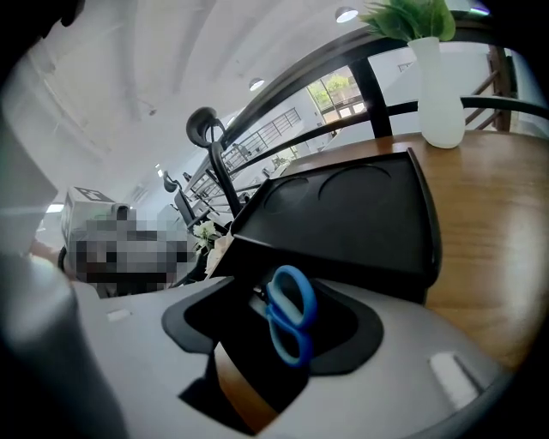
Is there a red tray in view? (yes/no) no
